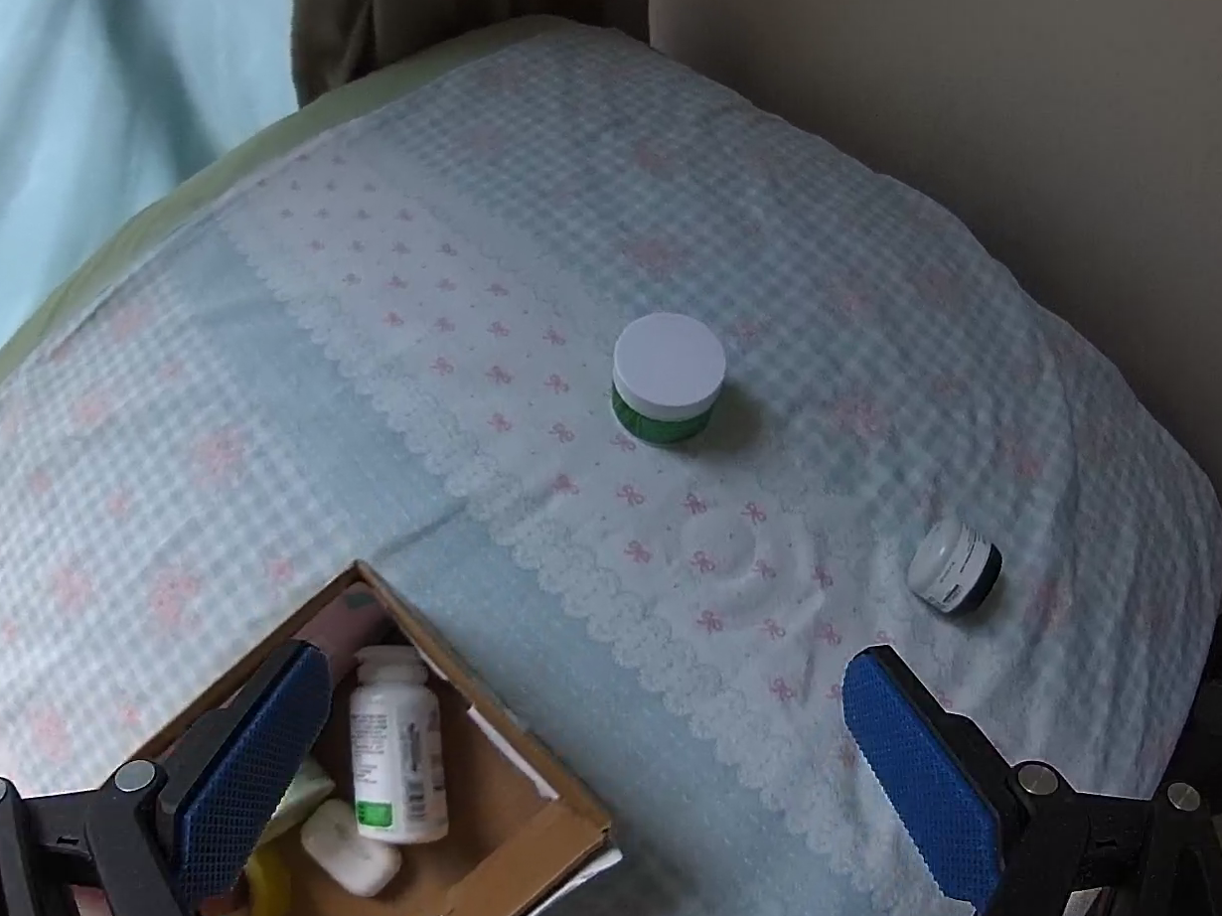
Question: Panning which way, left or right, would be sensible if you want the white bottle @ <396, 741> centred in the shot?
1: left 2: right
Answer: 1

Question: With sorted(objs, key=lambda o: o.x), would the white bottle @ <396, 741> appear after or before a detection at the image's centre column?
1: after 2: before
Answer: 2

